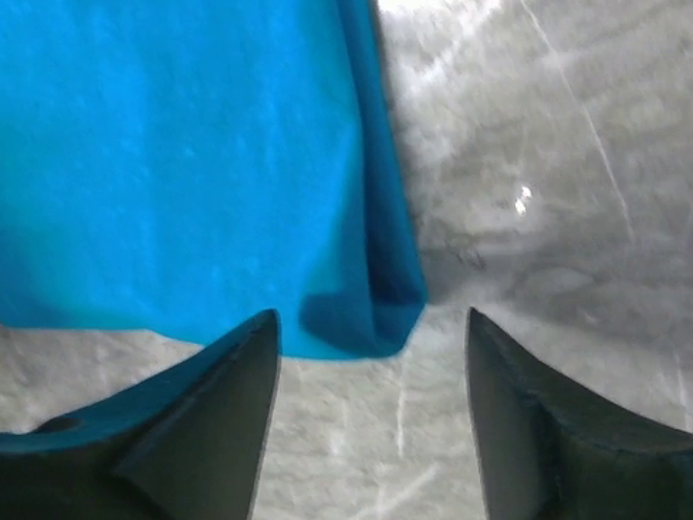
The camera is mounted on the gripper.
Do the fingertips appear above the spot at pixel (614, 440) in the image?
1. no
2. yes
2
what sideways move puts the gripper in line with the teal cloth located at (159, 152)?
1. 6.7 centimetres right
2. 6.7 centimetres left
2
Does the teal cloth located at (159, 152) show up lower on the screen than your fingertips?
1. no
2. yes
1
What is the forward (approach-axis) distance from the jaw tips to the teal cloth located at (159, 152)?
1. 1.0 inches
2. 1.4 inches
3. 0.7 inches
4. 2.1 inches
4
